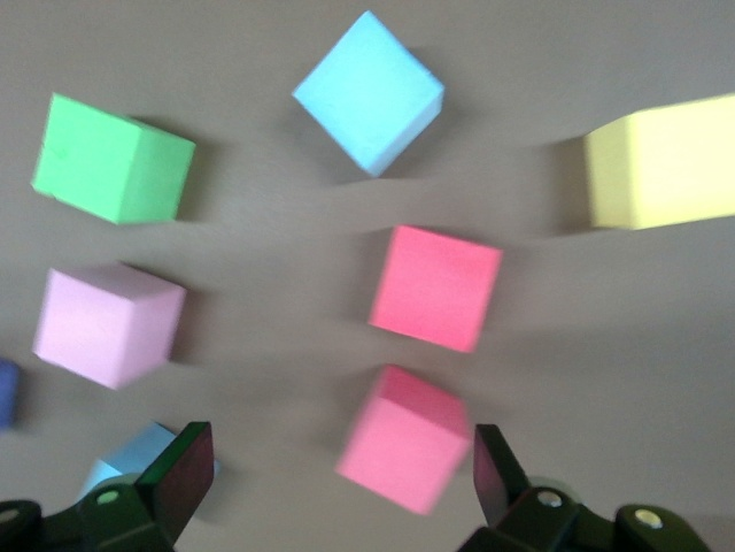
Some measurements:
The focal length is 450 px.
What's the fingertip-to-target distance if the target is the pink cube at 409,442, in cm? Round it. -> Something like 12 cm.
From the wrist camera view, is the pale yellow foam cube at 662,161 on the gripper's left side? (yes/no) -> No.
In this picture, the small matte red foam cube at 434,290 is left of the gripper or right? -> Hmm, right.
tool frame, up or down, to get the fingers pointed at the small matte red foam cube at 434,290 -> In gripper coordinates, pointing straight at the small matte red foam cube at 434,290 requires the gripper to move up.
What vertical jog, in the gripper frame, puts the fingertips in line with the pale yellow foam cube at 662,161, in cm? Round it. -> The up/down move of the end effector in its own frame that lines it up with the pale yellow foam cube at 662,161 is 12 cm up.
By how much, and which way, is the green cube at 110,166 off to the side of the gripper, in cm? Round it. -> Around 15 cm left.
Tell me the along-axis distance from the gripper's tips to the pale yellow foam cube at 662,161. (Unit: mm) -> The pale yellow foam cube at 662,161 is 74 mm ahead.
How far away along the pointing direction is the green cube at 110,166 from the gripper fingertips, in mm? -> Around 113 mm to go.
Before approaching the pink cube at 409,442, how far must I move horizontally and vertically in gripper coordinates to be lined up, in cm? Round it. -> To center the pink cube at 409,442 on the tool axis, the gripper moves 3 cm right and 5 cm down.
